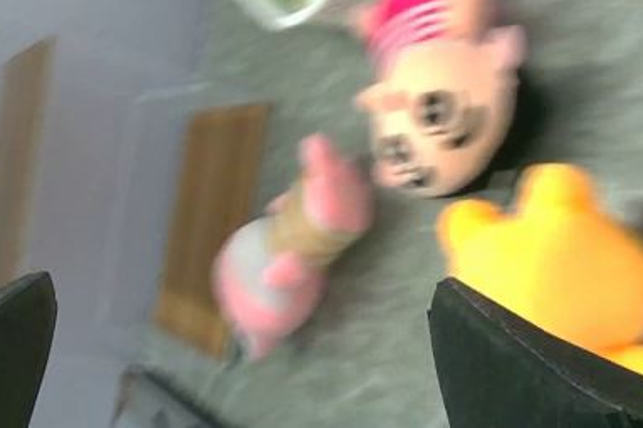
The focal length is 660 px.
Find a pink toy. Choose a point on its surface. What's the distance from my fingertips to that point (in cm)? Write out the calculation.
Where the fingertips would meet: at (237, 291), depth ~ 14.9 cm
Pink toy: at (269, 279), depth ~ 54.9 cm
Forward = object depth - fingertip depth = 54.9 - 14.9 = 40.0 cm
Right of the fingertips ~ 1.2 cm
Down from the fingertips ~ 4.0 cm
Distance = sqrt(forward**2 + right**2 + down**2) = sqrt(40.0**2 + 1.2**2 + 4.0**2) = 40.2 cm
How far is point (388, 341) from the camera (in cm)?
53.3
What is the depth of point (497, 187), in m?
0.469
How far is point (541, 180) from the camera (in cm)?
36.2
